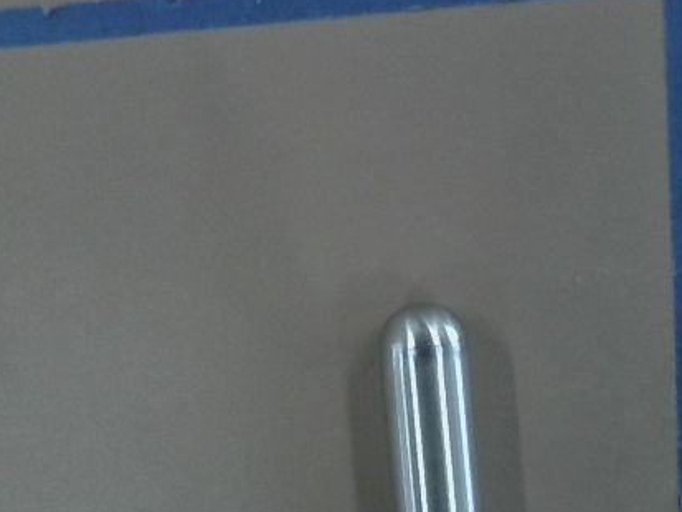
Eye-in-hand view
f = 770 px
What depth does the camera see the spot at pixel 364,232 at? Give it in cm. Digits only.

21.3

The spot at pixel 410,250 is how far from the camera? Give it in cm. Digits only.

21.4

Camera distance of the spot at pixel 32,184? Give it in cm. Digits only.

21.0

camera to the spot at pixel 174,317 distance pls
Give it in cm. Digits only.

21.7

Give me the range from the camera to the spot at pixel 573,146. Give it in cm. Digits only.

20.9

